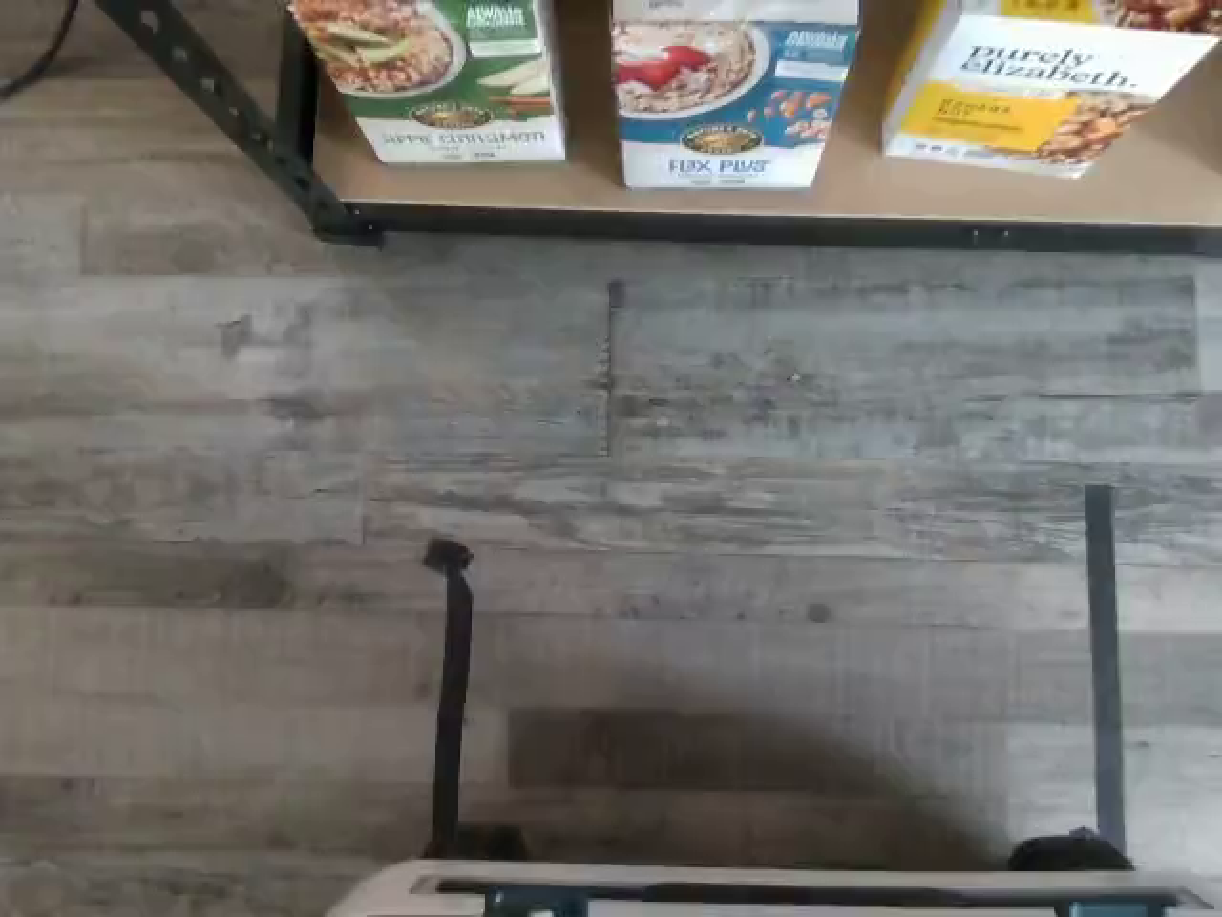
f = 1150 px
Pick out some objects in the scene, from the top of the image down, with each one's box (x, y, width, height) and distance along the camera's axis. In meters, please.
1. yellow and white box: [884, 0, 338, 178], 0.641 m
2. blue cereal box: [611, 0, 248, 187], 0.642 m
3. green cereal box: [290, 0, 275, 164], 0.654 m

